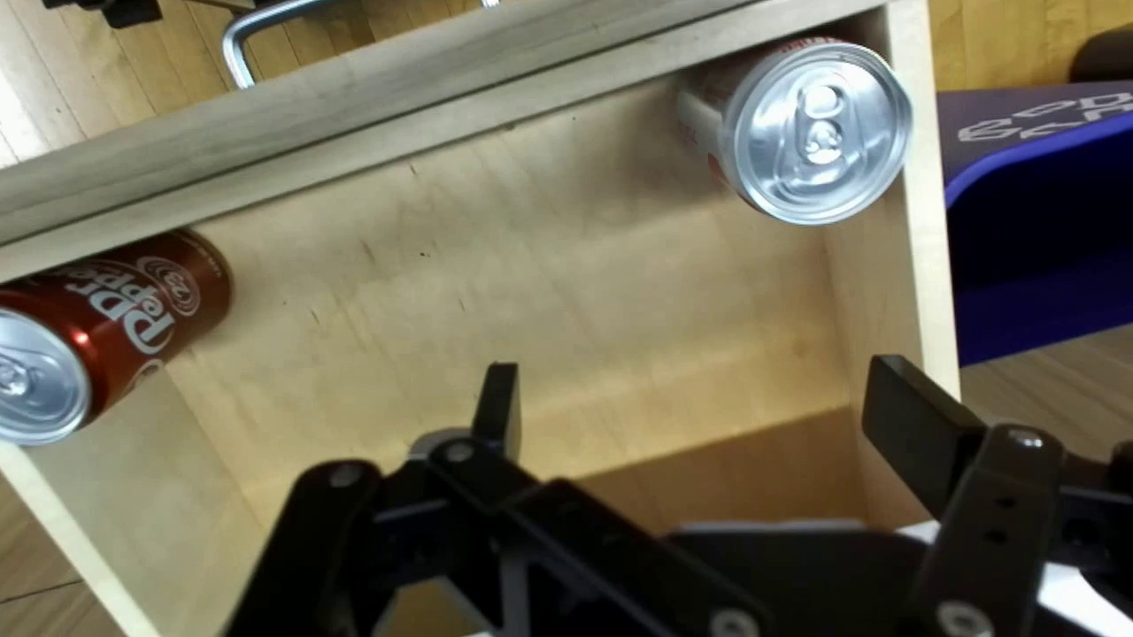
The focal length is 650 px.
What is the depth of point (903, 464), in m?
0.14
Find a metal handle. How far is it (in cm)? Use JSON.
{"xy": [234, 42], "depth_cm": 24.6}
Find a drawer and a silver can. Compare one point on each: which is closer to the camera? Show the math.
Drawer: at (544, 246), depth: about 31.7 cm
Silver can: at (792, 109), depth: about 19.4 cm
Depths: 19.4 < 31.7
Answer: silver can
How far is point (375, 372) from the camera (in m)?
0.34
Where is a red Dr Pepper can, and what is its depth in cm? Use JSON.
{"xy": [104, 315], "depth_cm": 23.7}
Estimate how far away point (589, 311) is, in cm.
33.0
